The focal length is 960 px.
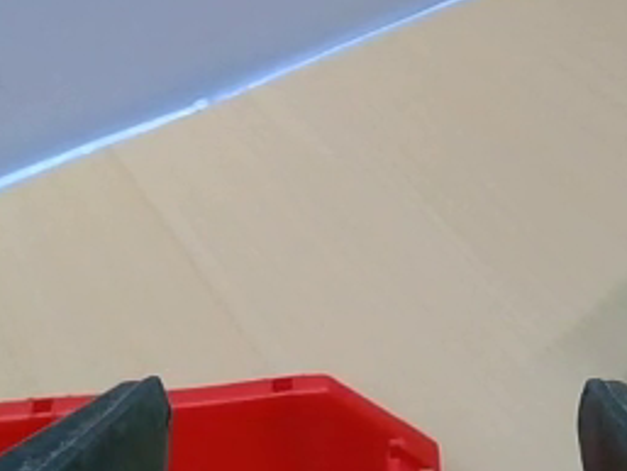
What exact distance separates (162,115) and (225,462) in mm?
288

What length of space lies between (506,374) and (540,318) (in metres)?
0.039

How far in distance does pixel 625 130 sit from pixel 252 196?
21.9 centimetres

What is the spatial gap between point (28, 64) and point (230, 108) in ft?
0.395

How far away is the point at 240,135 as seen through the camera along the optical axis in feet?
1.908

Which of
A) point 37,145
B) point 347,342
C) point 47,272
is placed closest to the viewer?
point 347,342

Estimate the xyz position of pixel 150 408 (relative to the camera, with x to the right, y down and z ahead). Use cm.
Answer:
(-2.3, 2.5, 13.9)

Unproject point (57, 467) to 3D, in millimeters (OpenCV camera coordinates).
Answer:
(-28, 26, 107)

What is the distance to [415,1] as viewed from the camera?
656 mm

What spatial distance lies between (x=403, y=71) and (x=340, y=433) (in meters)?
0.314

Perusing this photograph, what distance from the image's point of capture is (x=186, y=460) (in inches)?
14.52

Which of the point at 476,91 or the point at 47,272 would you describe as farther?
the point at 476,91

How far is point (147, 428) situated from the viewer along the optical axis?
0.450ft

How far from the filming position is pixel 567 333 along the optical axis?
447 mm

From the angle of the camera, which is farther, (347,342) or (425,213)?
(425,213)

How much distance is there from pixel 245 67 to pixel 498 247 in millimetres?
218

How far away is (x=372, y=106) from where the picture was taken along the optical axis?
59.0 centimetres

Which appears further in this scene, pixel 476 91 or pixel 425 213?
pixel 476 91

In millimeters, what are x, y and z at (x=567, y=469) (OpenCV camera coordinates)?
(108, 100, 394)

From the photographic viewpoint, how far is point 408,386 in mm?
435

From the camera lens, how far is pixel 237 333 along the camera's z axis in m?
0.471

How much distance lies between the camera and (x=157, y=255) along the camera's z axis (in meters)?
0.516

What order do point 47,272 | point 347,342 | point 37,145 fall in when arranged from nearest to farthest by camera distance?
point 347,342 → point 47,272 → point 37,145
